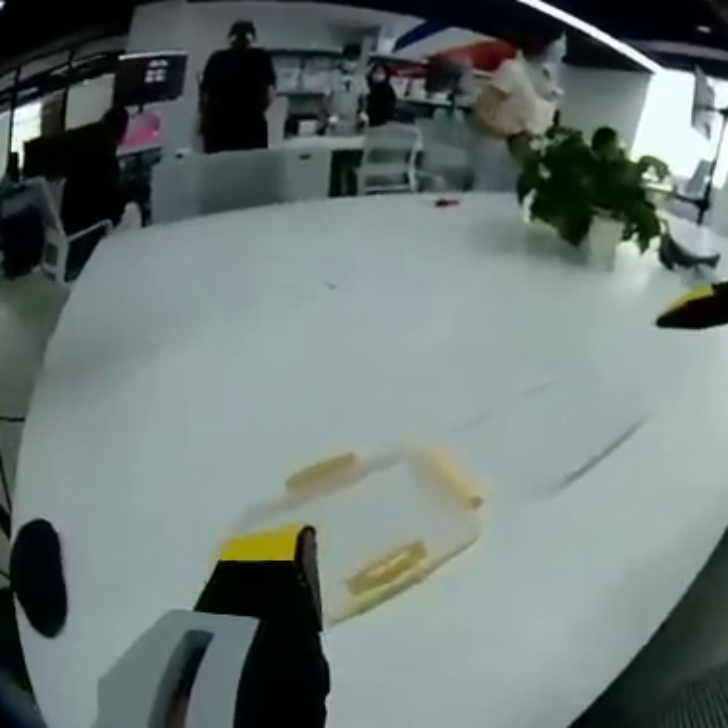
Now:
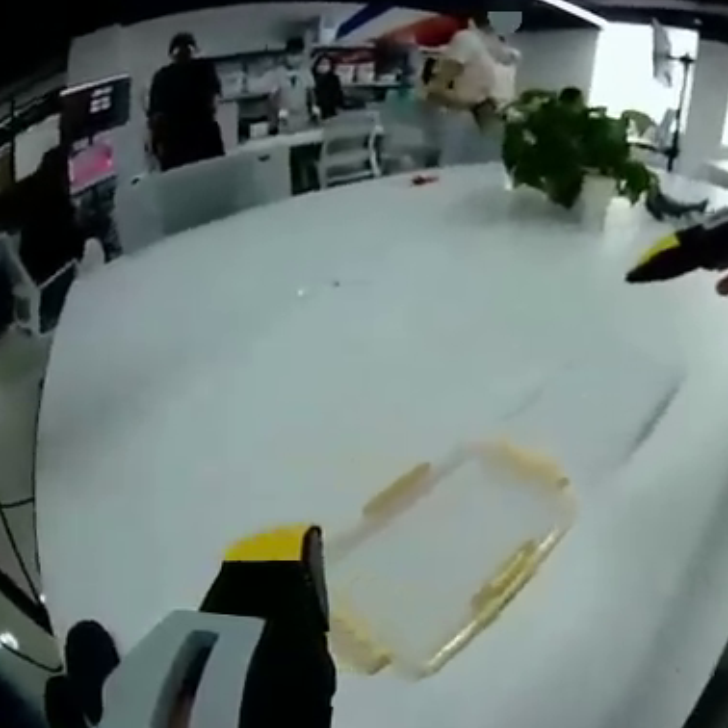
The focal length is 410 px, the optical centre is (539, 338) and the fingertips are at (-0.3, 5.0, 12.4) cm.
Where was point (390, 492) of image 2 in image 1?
[312, 471]
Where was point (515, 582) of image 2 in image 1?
[398, 579]
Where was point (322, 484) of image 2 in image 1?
[269, 458]
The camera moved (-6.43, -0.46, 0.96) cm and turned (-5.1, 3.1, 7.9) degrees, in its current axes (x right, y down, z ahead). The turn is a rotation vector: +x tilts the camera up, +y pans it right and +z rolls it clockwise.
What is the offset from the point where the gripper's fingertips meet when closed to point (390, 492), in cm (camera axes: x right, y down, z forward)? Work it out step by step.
In image 1: (312, 471)
Lens distortion: too large to triangulate
Depth ~ 24.3 cm
Right of the camera ~ -9.8 cm
Down from the camera ~ 10.1 cm
Offset = (right, down, depth) - fingertips = (-9.8, 10.1, 24.3) - (-0.3, 5.0, 12.4) = (-9.5, 5.1, 11.9) cm
Between the fingers? no
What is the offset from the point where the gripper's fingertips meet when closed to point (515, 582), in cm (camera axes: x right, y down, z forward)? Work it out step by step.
In image 1: (398, 579)
Lens distortion: too large to triangulate
Depth ~ 21.9 cm
Right of the camera ~ -1.5 cm
Down from the camera ~ 15.0 cm
Offset = (right, down, depth) - fingertips = (-1.5, 15.0, 21.9) - (-0.3, 5.0, 12.4) = (-1.2, 10.0, 9.5) cm
Between the fingers? no
